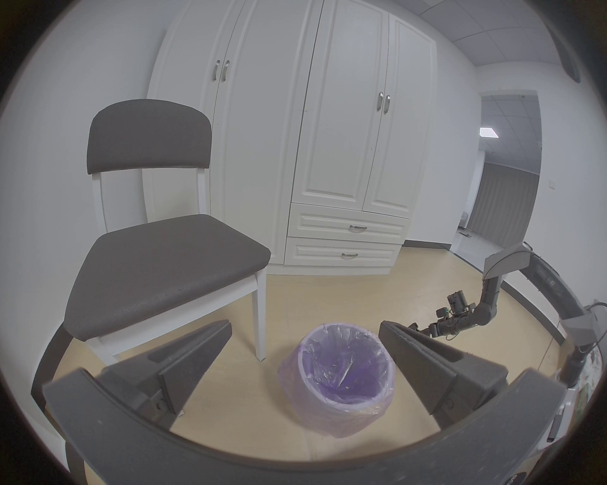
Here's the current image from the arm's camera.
Question: Given point (x=356, y=202) and point (x=336, y=371), return the one farther from the camera.
Answer: Point (x=356, y=202)

Question: Distance, point (x=213, y=248) to point (x=188, y=206) in inches?
Answer: 23.3 in

Question: How far from the camera would you say point (x=376, y=122) is in inches?
Answer: 26.7 in

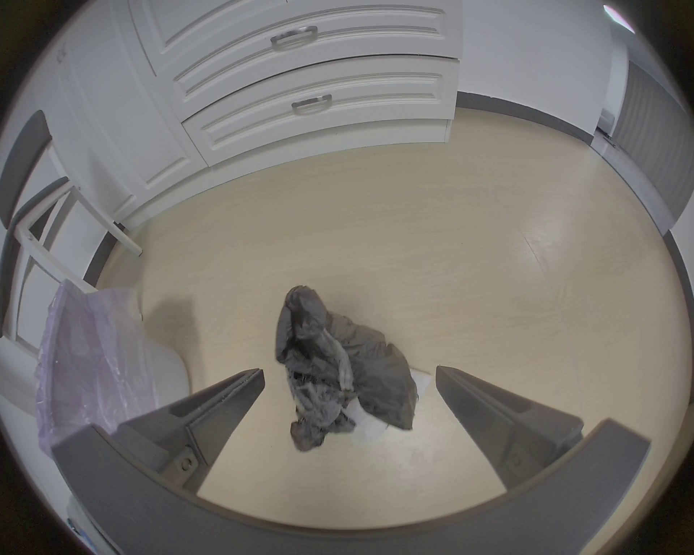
Question: Given point (x=301, y=242) and point (x=453, y=438), return the one farther from the camera.
Answer: Point (x=301, y=242)

Question: Distance, point (x=219, y=283) to point (x=301, y=242) in inches?
Answer: 7.4 in

Question: How far from the camera would you say point (x=219, y=283) is in inches?
Answer: 13.1 in

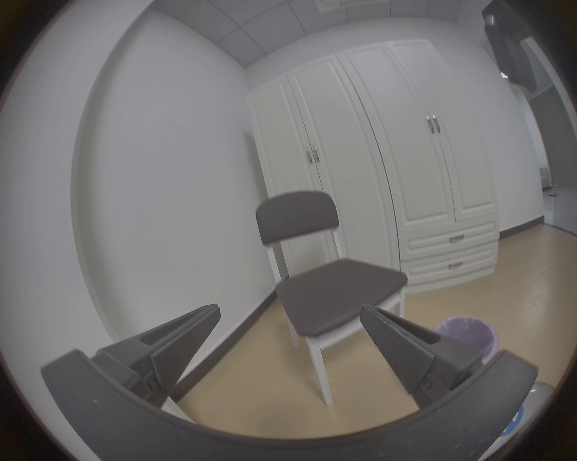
Question: Given point (x=174, y=139) and point (x=248, y=232), return the one farther from the camera.
Answer: Point (x=248, y=232)

Question: Distance, point (x=248, y=232) to point (x=174, y=139) in inches?
Answer: 32.5 in

Question: How far from the camera would you say point (x=251, y=316) is in inches?
Answer: 40.2 in

